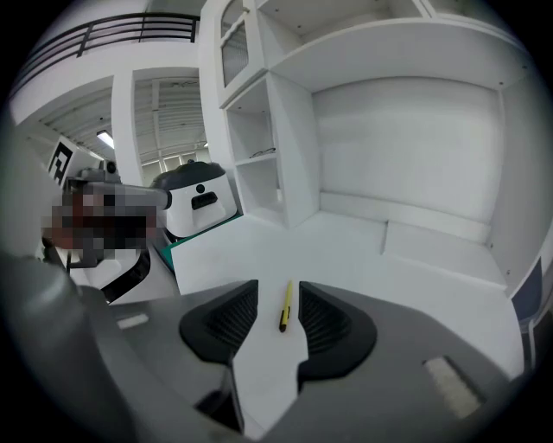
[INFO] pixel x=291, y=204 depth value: 16.9 inches
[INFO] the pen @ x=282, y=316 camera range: 7.2 inches
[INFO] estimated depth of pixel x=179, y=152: 165.4 inches
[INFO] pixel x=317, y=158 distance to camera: 19.3 inches
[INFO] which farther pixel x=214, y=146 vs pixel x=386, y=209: pixel x=214, y=146
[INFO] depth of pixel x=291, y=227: 17.9 inches
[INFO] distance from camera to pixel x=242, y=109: 17.7 inches
